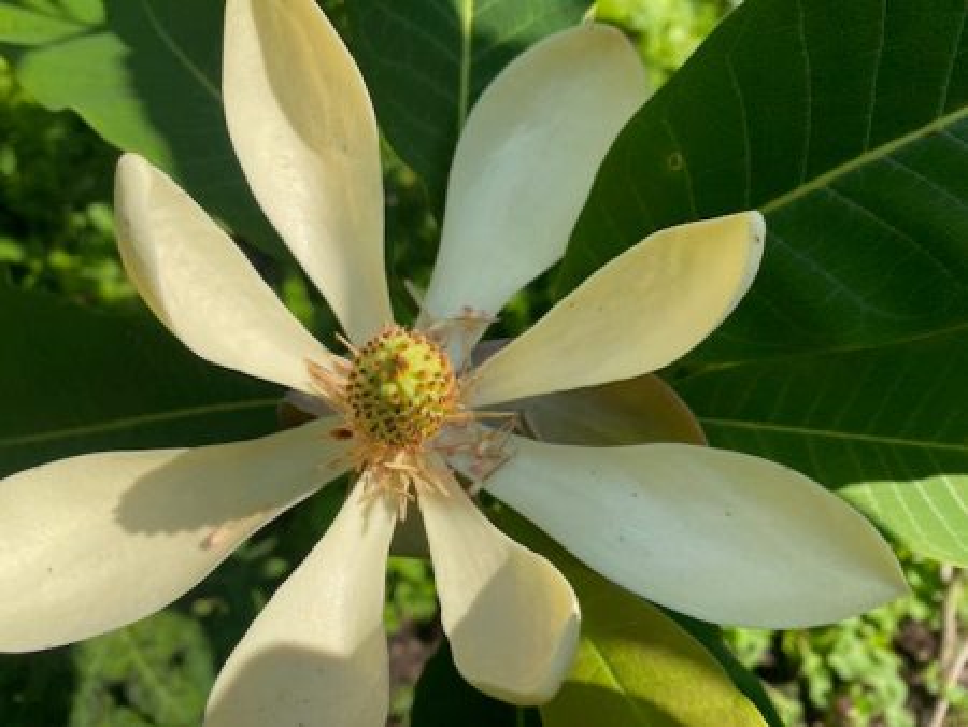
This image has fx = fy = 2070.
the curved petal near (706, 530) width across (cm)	3.3
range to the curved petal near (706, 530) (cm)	41.7
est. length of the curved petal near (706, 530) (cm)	8.5
